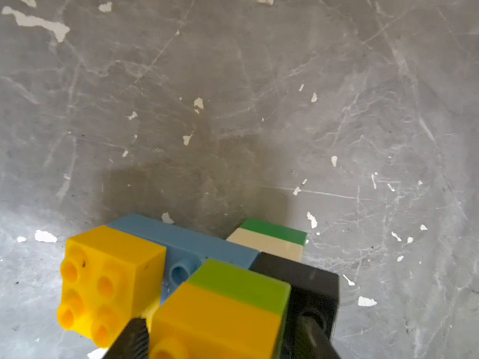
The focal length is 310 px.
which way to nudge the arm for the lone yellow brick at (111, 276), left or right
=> left
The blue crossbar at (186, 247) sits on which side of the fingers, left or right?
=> left
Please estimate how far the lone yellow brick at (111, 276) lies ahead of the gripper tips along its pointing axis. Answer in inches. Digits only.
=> 0.6
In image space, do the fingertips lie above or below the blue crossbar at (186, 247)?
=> below
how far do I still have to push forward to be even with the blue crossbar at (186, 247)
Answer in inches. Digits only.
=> 1.2
